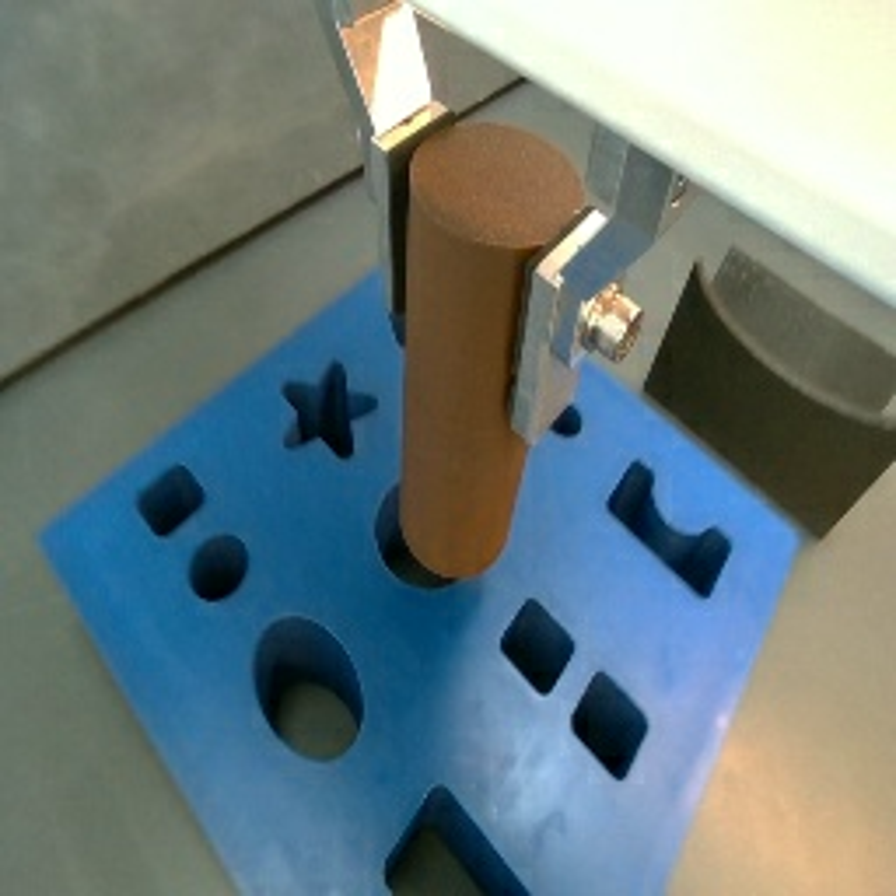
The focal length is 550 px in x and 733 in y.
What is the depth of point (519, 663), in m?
0.24
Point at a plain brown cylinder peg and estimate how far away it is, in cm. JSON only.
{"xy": [484, 197], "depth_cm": 12.5}
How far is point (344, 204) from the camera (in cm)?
42.1
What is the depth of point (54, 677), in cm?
23.5
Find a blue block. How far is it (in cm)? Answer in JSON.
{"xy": [558, 715], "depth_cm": 19.7}
